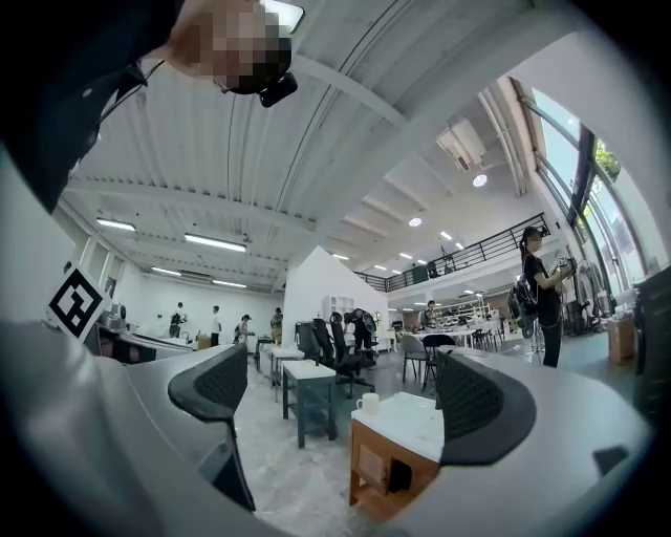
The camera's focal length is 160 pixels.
Looking through the camera, the spot at 391,351 is about 5.04 m away.
The spot at 250,256 sits 3.56 m from the camera.
The 3D distance between the spot at 320,206 and the spot at 254,142 comes to 1.17 m.
Seen from the camera, the spot at 261,156 lies at a depth of 1.38 m.
